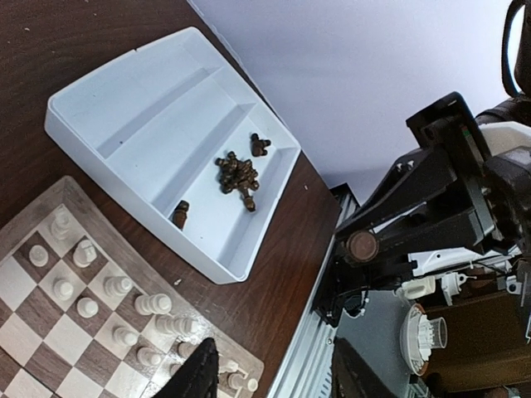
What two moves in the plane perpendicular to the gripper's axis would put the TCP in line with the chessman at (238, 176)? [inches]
left 1.9, down 1.1
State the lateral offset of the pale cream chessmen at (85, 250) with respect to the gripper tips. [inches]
left 5.2
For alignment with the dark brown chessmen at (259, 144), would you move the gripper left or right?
left
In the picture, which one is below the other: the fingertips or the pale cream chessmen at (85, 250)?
The fingertips.
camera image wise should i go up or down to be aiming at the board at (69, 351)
down
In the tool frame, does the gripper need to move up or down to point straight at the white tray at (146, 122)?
up
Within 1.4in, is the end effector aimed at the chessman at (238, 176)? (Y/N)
N.
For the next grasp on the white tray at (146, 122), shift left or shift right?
left
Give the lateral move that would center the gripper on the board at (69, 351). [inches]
left 6.2
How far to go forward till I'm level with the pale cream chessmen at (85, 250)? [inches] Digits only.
2.9
